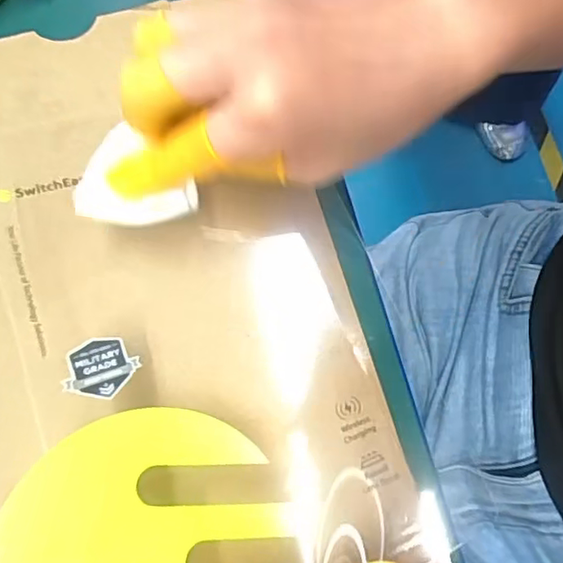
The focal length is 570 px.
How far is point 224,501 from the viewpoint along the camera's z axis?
0.673 ft

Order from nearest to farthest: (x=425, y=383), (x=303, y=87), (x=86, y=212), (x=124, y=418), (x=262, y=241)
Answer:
(x=303, y=87), (x=124, y=418), (x=86, y=212), (x=262, y=241), (x=425, y=383)

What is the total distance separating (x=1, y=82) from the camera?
275 millimetres

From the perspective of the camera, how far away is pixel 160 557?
0.632 ft

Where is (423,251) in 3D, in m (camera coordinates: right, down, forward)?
(0.111, -0.024, 0.436)

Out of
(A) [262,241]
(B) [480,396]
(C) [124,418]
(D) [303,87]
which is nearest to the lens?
(D) [303,87]

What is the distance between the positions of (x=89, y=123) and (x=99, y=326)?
100 mm

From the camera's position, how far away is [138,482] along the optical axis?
7.90 inches

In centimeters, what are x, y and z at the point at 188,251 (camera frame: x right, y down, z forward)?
(-4.3, -1.4, 26.1)

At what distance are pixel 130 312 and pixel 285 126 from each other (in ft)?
0.372

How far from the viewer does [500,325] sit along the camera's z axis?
0.368 m

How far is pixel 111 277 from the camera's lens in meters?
0.255

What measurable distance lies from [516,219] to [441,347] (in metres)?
0.118

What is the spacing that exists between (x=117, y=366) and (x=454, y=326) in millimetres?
265

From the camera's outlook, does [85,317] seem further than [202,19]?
Yes

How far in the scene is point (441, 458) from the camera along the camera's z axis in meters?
0.399

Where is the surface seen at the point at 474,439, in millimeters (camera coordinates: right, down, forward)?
(128, 104, 378)

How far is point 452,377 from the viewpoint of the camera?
0.401m

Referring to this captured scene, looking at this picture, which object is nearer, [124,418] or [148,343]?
[124,418]

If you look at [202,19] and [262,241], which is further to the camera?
[262,241]

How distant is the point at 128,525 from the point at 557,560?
0.868ft

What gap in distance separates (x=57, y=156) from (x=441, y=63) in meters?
0.179

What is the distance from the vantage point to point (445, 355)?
408mm
